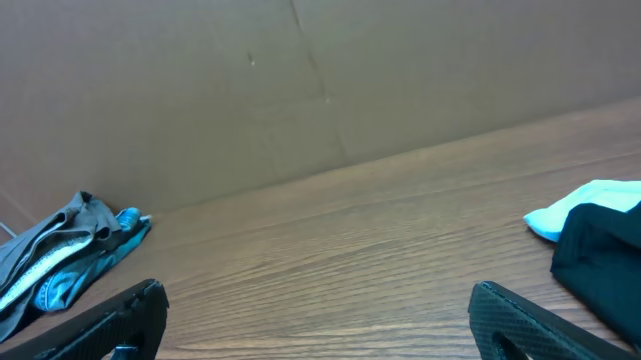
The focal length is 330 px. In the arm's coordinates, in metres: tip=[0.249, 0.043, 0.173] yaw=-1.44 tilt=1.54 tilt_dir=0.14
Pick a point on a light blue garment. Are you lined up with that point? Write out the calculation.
Light blue garment: at (613, 194)
Spot straight below the gripper: below the image
Offset right in the image ≈ 0.257 m
Offset up in the image ≈ 0.218 m
Image right, in the arm's axes = (cos(yaw), sin(yaw)) = (cos(-1.44), sin(-1.44)) = (0.130, -0.991)
Image up, in the arm's axes = (-sin(yaw), cos(yaw)) = (0.991, 0.130)
Move = offset right × image right + offset up × image up = 0.257 × (0.130, -0.991) + 0.218 × (0.991, 0.130) = (0.249, -0.226) m
Target = tip + move = (0.249, 0.043) + (0.249, -0.226) = (0.498, -0.183) m
Distance to move = √(0.249² + (-0.226)²) = 0.336 m
Lined up (within 0.02 m)? 0.336 ≥ 0.02, so no
